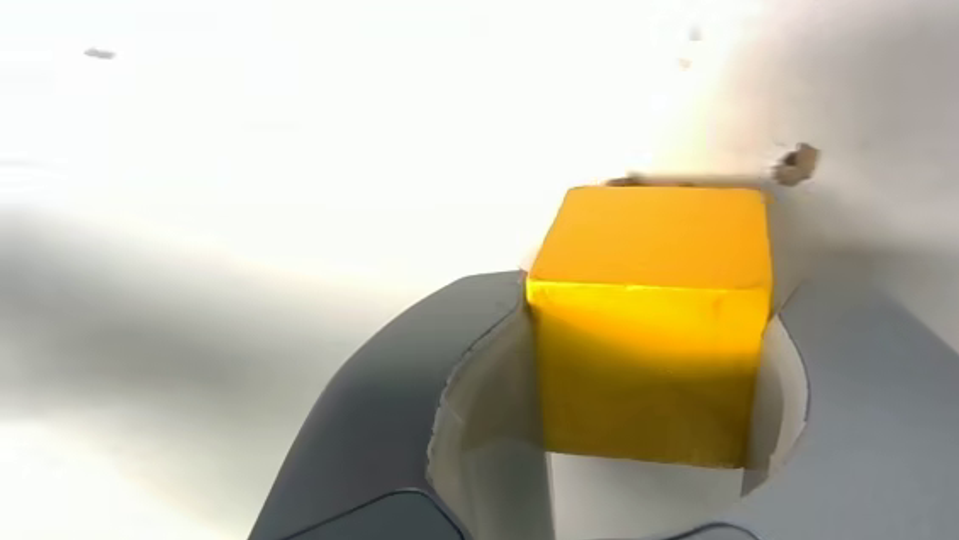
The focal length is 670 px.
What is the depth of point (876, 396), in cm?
7.7
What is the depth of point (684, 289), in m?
0.099
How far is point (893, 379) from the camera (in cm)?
8.0
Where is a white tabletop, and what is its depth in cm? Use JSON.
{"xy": [342, 104], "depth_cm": 16.9}
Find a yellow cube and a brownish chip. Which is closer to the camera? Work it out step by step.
Yellow cube: pixel (650, 318), depth ≈ 10.3 cm
Brownish chip: pixel (800, 162), depth ≈ 14.9 cm
Comparison: 10.3 < 14.9
Closer to the camera: yellow cube
